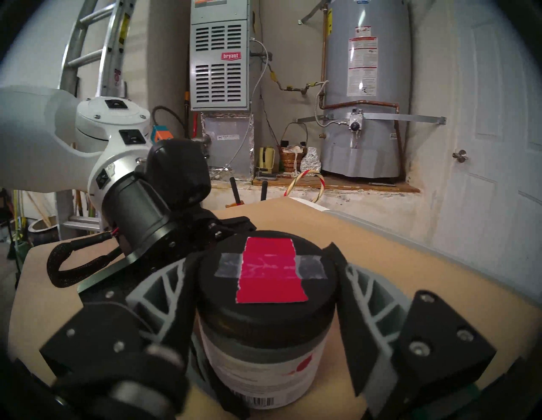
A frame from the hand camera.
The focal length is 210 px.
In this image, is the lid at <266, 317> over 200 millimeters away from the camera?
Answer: No
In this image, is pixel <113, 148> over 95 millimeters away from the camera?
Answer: Yes
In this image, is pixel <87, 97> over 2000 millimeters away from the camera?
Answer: No
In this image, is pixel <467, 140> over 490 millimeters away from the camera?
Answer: Yes
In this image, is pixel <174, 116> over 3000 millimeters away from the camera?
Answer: No
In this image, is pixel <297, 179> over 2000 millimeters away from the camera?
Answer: No
